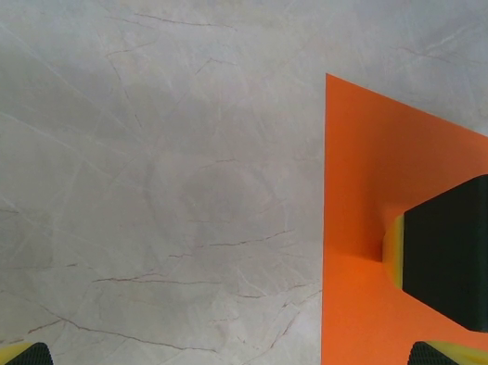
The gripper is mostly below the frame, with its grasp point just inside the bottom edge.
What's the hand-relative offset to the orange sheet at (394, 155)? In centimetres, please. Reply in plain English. Roughly 9.7 centimetres to the right, 1.6 centimetres up and 13.8 centimetres forward.
